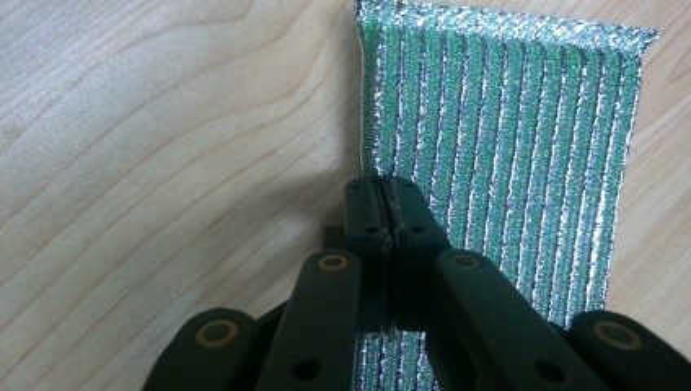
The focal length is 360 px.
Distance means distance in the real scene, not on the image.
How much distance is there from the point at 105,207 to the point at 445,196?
97mm

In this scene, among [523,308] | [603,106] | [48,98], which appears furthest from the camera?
[603,106]

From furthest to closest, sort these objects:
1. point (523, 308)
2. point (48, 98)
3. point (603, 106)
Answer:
point (603, 106), point (48, 98), point (523, 308)

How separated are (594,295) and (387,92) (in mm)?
106

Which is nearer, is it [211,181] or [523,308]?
[523,308]

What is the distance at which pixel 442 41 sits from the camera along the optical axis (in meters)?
0.097

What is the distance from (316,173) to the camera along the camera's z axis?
0.111 m

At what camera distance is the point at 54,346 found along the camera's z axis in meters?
0.099

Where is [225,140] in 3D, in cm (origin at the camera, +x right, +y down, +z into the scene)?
(-3.5, -1.6, 10.3)

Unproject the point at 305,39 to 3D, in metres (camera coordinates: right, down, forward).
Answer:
(-0.012, -0.046, 0.105)

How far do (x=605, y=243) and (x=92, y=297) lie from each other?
16.6 cm

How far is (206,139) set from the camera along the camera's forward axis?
102 millimetres

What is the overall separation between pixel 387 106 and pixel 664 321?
17.0 centimetres

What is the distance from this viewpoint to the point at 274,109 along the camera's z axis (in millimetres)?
105

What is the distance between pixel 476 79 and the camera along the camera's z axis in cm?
10.0

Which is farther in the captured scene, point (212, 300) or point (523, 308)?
point (212, 300)

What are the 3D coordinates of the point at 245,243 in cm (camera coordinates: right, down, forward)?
(-3.1, 1.5, 10.8)

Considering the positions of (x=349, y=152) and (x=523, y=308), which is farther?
(x=349, y=152)

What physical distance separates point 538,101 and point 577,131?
0.72 inches

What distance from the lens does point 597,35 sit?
10.8cm

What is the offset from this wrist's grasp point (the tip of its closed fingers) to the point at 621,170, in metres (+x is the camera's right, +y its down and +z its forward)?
(0.085, -0.016, 0.006)

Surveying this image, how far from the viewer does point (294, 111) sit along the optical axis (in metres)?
0.107

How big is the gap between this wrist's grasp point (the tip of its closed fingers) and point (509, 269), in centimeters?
4.8

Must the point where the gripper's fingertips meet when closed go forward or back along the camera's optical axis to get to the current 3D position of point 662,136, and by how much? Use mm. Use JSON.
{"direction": "forward", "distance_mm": 32}

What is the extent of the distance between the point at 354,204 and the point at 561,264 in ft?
0.269

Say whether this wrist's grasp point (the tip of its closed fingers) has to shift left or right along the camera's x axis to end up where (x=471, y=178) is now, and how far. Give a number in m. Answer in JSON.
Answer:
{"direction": "right", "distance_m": 0.028}

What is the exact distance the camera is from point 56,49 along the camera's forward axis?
9.0 cm
